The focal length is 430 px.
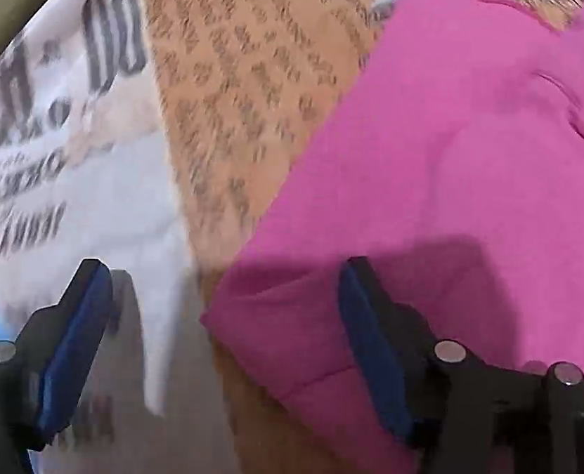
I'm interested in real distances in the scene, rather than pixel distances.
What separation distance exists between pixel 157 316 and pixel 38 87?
12.0 centimetres

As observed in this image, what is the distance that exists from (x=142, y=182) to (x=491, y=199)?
112mm

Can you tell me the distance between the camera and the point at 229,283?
4.96 inches

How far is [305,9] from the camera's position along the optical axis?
6.84 inches

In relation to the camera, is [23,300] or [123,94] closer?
[23,300]

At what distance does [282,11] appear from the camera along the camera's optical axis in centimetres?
17.4

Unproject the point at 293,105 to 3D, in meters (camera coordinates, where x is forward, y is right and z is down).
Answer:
(0.151, 0.001, -0.047)

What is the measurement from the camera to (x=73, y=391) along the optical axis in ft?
0.26

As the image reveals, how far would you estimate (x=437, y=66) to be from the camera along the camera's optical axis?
0.14m

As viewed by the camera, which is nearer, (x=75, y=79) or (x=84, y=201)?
(x=84, y=201)

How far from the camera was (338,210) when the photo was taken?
0.423 feet

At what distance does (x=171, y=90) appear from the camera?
0.518ft

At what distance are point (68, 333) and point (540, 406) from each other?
0.10 metres

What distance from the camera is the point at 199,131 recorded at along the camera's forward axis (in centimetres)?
14.8

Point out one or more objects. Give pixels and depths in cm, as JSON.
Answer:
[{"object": "bed", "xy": [97, 154], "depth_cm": 14.7}]

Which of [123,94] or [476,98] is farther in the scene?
[123,94]

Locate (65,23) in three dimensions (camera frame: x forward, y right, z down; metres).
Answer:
(0.157, -0.101, -0.094)

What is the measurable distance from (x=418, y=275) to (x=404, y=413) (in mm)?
52
